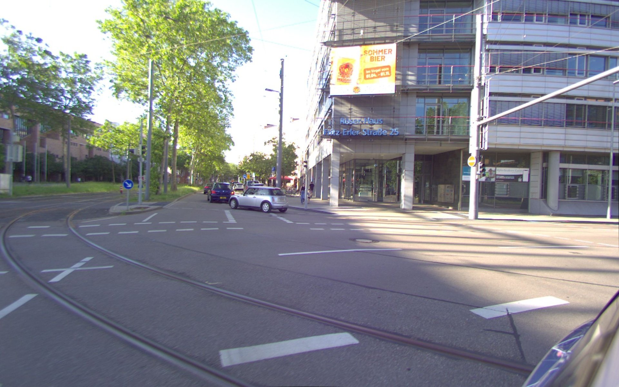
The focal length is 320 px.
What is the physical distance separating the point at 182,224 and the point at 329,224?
17.7 feet

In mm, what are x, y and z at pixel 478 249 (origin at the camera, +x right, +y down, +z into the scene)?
(4995, 1664, 9235)

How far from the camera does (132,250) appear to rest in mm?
6862

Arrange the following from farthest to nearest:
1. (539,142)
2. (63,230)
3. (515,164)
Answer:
(515,164), (539,142), (63,230)

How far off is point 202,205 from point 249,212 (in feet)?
16.4

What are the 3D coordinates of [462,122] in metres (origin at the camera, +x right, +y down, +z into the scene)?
(11.69, -4.86, 23.88)

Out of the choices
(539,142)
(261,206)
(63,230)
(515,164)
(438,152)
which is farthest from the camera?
(438,152)

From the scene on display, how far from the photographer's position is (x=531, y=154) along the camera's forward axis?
75.6 ft

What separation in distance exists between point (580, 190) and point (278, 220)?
2242cm

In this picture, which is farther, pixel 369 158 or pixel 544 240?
pixel 369 158

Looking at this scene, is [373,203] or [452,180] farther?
[373,203]

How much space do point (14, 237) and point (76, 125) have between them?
3313 centimetres

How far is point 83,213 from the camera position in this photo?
554 inches

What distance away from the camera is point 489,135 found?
2087 cm

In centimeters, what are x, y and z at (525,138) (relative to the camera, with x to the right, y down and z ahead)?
(1441, -320, 2091)

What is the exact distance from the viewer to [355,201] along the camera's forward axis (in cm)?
2809

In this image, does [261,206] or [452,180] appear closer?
[261,206]

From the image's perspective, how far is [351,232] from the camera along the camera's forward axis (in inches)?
407

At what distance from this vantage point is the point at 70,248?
692 centimetres

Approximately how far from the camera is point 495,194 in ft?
75.8

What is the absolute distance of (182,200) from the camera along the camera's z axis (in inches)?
1001

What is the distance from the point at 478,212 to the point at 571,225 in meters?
6.22

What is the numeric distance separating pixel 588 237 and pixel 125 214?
1751cm
